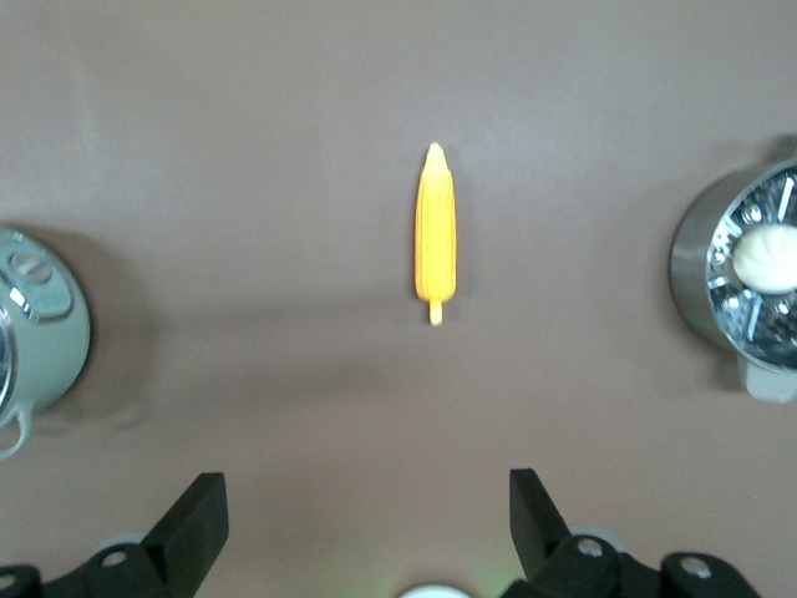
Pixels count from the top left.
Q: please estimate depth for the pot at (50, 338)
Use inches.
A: 21.4 inches
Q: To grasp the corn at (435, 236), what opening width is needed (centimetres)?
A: 4.9 centimetres
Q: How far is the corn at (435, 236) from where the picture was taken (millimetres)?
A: 552 millimetres
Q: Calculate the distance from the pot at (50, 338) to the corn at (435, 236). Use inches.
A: 17.8 inches
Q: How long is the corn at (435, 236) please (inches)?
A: 8.6 inches
